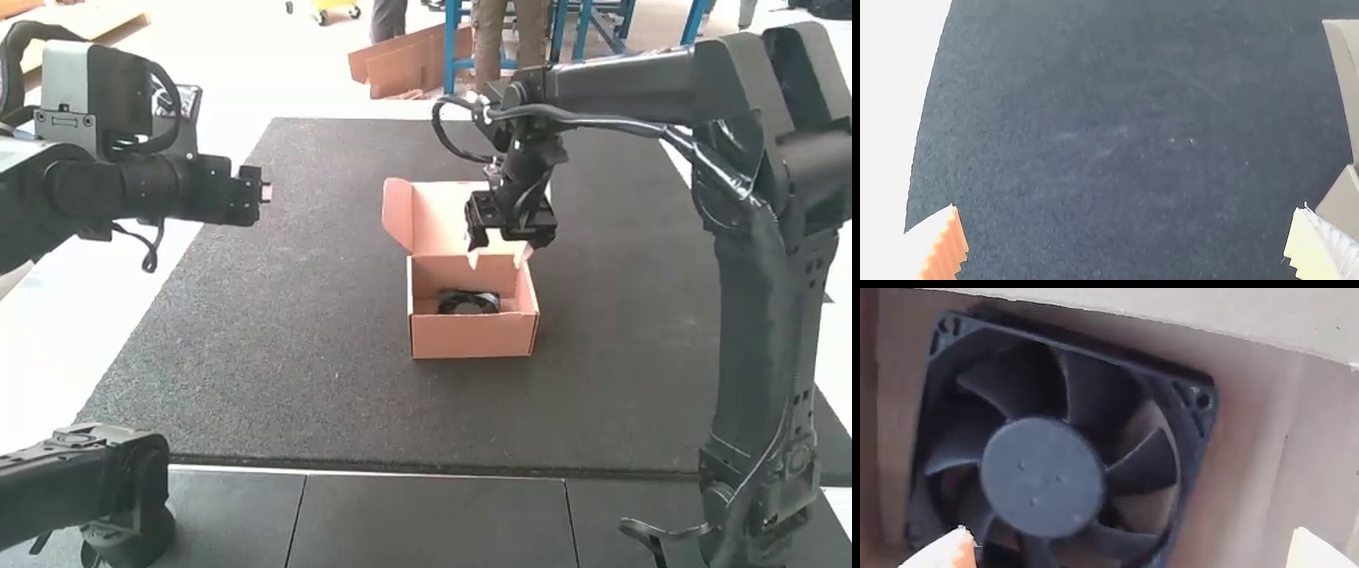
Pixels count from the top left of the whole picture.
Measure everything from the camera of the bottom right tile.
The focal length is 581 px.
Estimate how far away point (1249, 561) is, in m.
0.223
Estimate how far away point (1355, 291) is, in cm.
10.0
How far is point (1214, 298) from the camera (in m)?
0.105
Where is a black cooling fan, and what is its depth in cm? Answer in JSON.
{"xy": [1057, 485], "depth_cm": 19.1}
